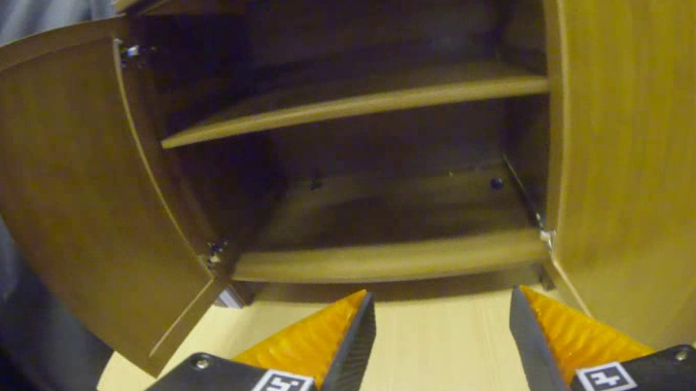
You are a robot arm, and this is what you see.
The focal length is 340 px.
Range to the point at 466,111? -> Approx. 571 millimetres.
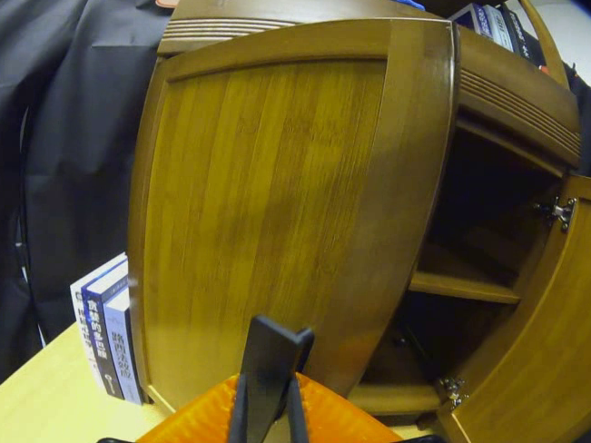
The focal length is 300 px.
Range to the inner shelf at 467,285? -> Approx. 337 millimetres.
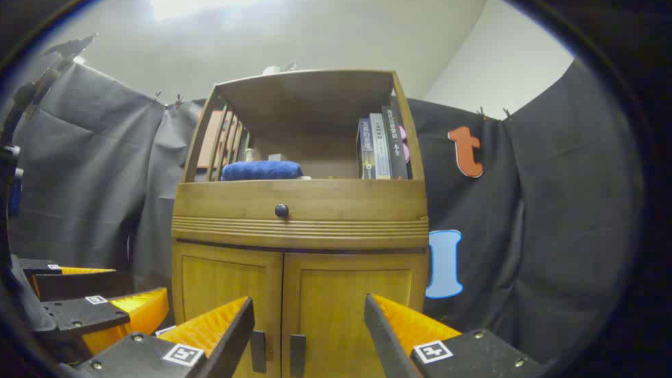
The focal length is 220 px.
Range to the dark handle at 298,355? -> Approx. 305 millimetres.
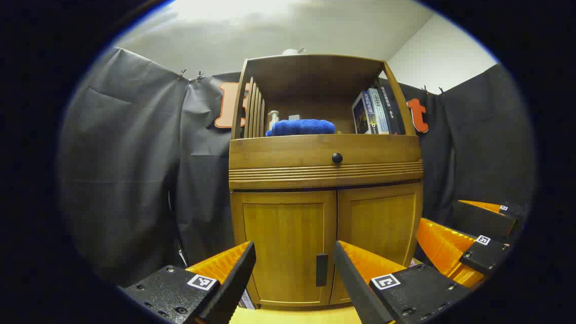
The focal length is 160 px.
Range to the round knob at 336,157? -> Approx. 358 millimetres.
